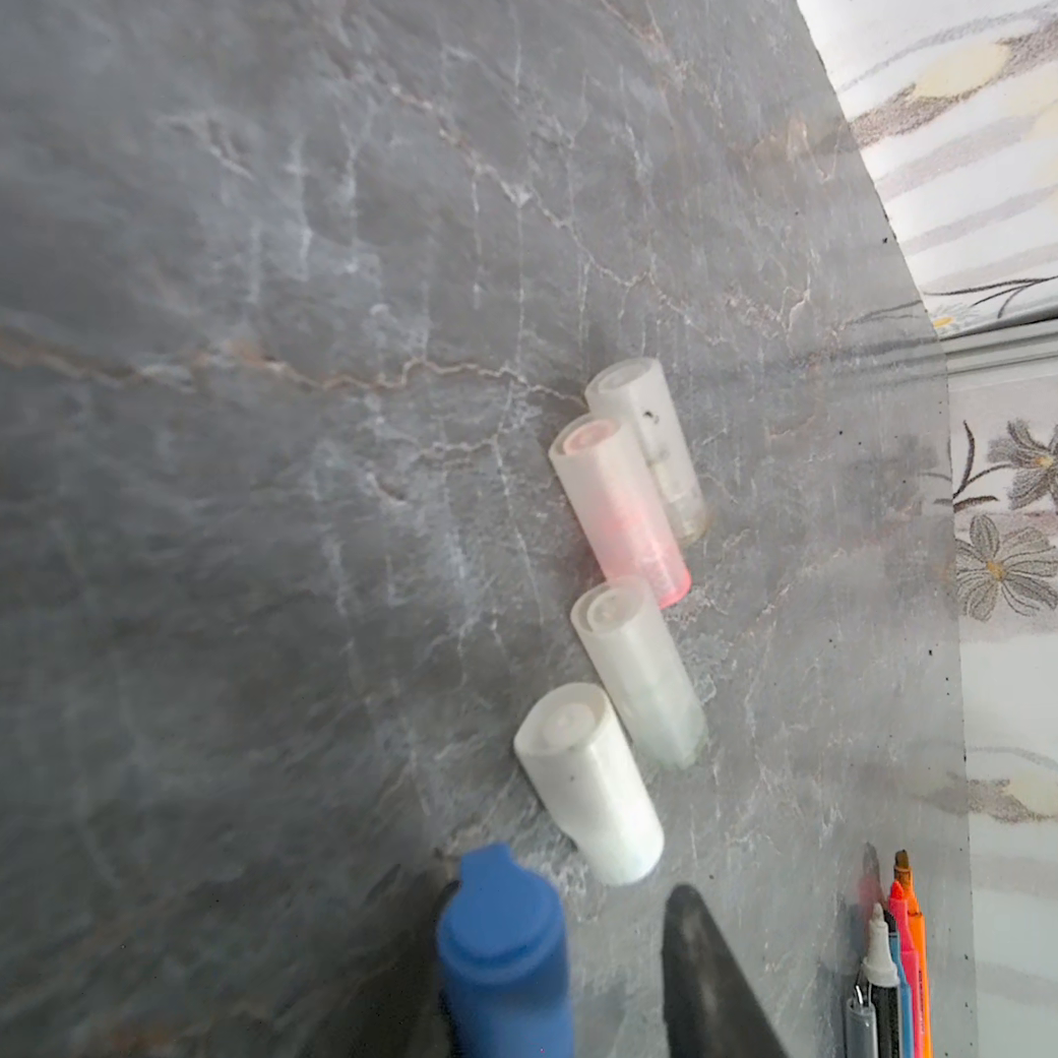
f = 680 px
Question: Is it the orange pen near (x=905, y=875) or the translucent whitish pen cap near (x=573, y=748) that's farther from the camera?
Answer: orange pen

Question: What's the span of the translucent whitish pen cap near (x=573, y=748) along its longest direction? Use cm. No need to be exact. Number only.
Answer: 3

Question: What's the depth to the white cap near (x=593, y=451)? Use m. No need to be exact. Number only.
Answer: 0.12

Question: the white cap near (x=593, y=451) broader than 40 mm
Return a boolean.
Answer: False

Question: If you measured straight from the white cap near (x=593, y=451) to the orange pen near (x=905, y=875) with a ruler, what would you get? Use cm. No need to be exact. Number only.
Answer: 31

